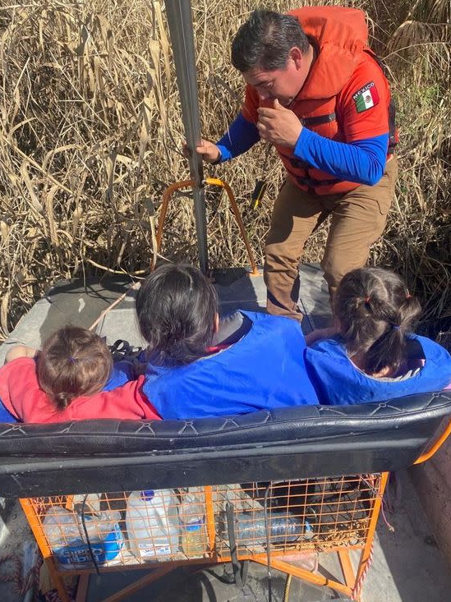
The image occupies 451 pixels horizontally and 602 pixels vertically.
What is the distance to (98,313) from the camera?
2.63 metres

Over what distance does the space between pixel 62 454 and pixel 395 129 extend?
6.09 ft

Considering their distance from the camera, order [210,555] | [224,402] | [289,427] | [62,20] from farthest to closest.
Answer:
[62,20] → [210,555] → [224,402] → [289,427]

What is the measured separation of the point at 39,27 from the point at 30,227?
1085 millimetres

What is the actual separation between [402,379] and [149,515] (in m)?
0.89

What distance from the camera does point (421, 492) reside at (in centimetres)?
205

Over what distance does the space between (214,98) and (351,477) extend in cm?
232

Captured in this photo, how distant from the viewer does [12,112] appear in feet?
9.09

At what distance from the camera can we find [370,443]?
1.03 metres

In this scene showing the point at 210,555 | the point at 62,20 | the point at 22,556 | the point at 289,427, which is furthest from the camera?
the point at 62,20

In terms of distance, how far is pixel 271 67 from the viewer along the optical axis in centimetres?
178

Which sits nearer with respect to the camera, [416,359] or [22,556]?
[416,359]

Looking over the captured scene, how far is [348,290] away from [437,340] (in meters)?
1.33

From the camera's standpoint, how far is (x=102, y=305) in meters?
2.68

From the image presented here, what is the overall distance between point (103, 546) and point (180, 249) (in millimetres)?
1845

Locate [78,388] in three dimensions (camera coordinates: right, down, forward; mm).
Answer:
(-428, 253, 1385)

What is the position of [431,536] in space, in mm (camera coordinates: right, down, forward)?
(853, 975, 1970)

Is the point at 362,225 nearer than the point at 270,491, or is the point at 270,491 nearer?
the point at 270,491

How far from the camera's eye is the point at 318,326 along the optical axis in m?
2.46

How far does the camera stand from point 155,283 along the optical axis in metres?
1.35

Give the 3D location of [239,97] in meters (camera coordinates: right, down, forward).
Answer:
(0.09, -1.27, 2.96)

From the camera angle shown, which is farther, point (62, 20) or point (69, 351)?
point (62, 20)

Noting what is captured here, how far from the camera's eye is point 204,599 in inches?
67.6
